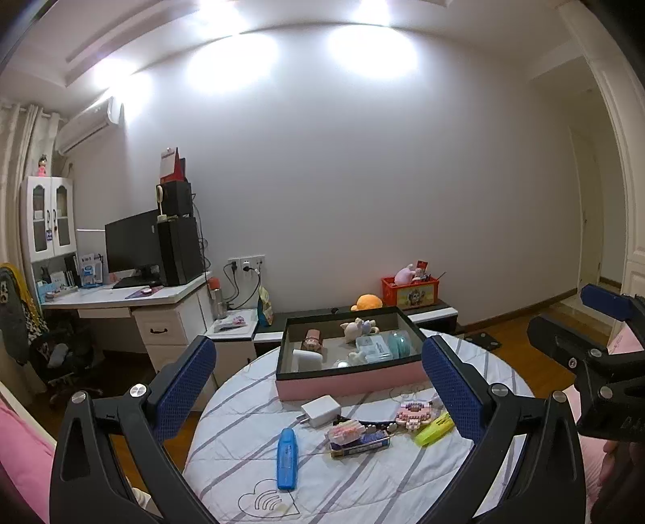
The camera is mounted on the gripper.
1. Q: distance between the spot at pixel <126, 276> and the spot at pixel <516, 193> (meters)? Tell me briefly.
~3.18 m
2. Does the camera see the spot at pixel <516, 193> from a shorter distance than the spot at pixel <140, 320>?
No.
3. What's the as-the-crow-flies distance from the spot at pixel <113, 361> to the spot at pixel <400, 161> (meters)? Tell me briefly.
About 2.90 m apart.
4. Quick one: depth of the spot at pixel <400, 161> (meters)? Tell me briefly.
1.46 m, roughly.
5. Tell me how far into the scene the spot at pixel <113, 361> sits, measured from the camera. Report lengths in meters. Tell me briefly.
I'd estimate 1.60 m.
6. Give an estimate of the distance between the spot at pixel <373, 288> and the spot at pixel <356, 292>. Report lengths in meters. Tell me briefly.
That's roughly 0.12 m.
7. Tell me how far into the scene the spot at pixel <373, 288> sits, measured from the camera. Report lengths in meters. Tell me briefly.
Somewhere near 1.61 m.
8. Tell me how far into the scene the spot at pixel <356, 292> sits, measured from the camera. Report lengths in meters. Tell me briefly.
Roughly 1.61 m from the viewpoint.
